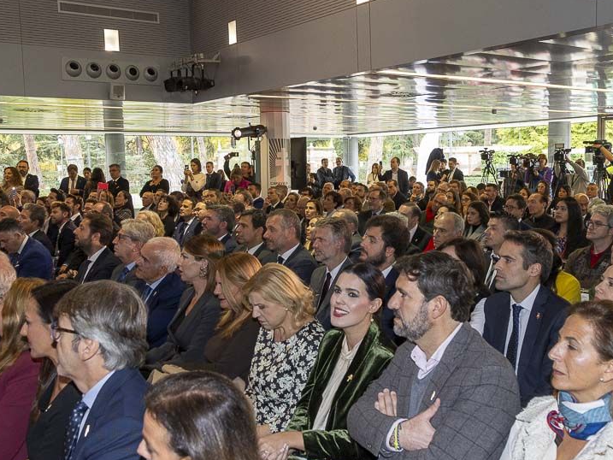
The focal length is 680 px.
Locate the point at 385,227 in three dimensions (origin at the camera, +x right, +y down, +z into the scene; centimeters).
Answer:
(52, -1, 445)

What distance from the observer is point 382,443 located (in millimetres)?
2073

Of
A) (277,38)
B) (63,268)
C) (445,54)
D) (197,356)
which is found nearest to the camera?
(197,356)

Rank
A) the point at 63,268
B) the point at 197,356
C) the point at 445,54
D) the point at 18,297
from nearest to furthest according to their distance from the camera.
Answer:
the point at 18,297 → the point at 197,356 → the point at 63,268 → the point at 445,54

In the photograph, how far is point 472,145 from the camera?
20.8 m

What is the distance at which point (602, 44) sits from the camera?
701 centimetres

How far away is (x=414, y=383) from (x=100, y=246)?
13.2 feet

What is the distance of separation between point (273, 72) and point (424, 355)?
31.2 ft

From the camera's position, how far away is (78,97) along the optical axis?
484 inches

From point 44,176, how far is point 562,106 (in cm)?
1287

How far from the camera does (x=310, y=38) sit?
1038 cm

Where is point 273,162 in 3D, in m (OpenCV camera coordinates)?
(-0.63, -1.27, 12.88)

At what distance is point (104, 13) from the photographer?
12.8 meters

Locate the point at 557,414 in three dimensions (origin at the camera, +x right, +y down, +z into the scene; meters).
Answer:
(0.69, 0.51, 1.86)

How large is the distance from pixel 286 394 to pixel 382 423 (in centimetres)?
87

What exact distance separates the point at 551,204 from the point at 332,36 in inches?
156

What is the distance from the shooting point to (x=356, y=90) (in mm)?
11237

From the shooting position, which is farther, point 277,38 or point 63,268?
point 277,38

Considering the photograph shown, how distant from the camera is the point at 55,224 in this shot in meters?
8.71

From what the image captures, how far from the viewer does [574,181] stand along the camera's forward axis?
12103 millimetres

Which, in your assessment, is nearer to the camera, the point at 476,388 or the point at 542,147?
the point at 476,388

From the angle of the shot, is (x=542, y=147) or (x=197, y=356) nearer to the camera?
(x=197, y=356)

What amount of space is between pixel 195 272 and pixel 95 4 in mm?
10206
